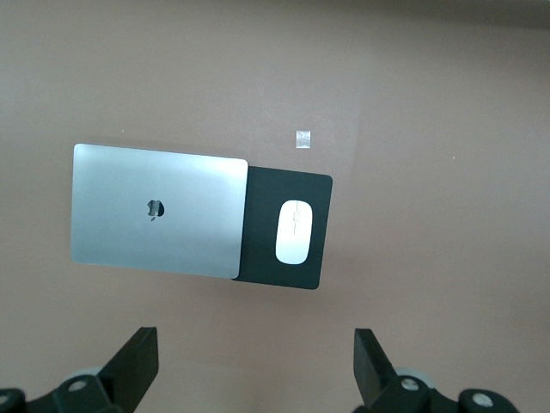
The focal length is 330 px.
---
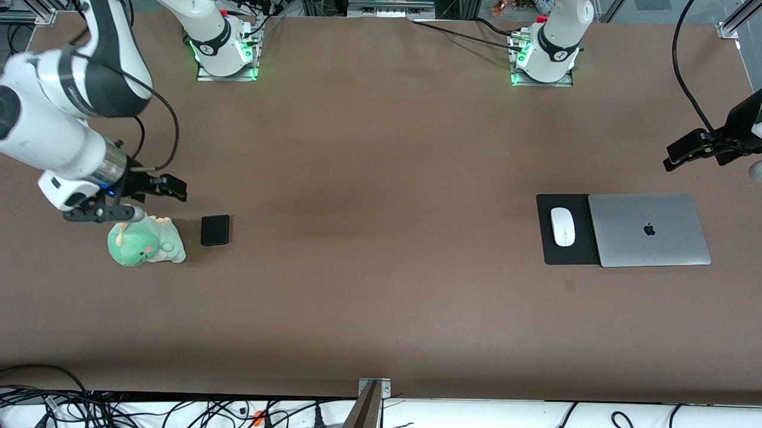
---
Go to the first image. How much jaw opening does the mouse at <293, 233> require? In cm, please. 6.1 cm
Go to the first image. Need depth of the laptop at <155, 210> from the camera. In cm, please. 58.1 cm
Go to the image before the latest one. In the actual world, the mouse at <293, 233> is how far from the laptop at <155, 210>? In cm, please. 24.6 cm
